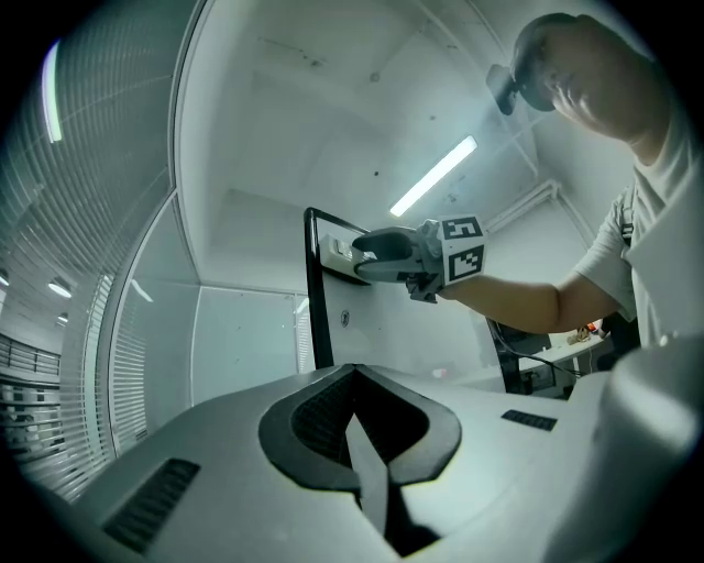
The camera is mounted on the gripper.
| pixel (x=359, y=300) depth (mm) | 273 |
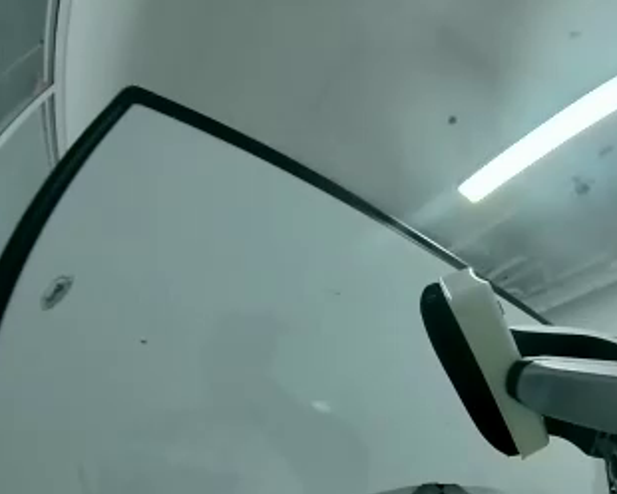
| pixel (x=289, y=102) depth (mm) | 2416 |
